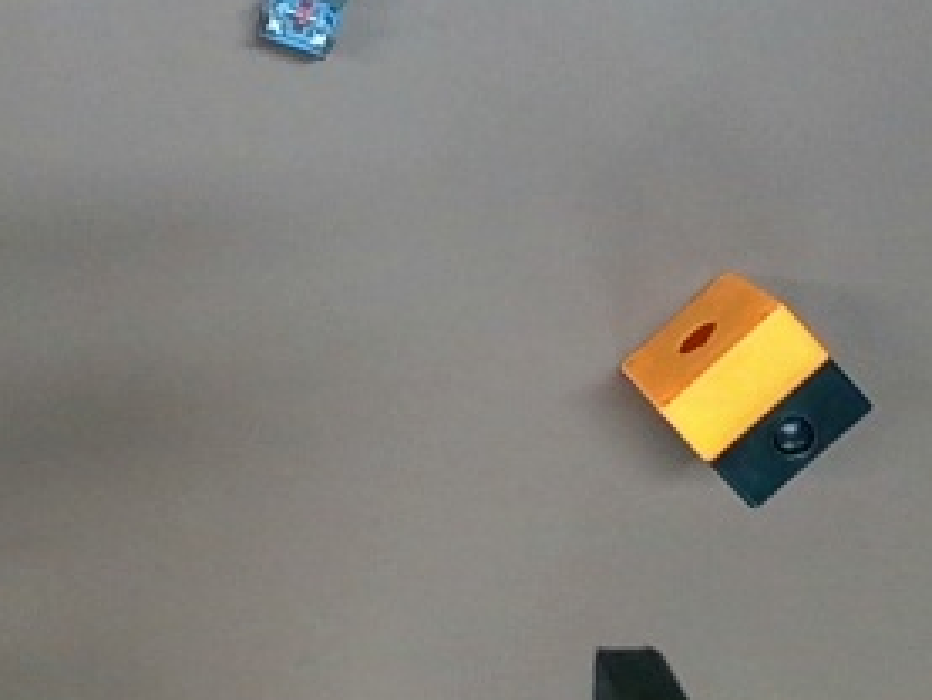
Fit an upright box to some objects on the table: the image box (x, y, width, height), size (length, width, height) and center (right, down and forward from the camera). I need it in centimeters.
orange and black box: [622, 273, 249, 235], [7.4, 7.2, 7.6], [12.4, 1.0, 63.7] cm

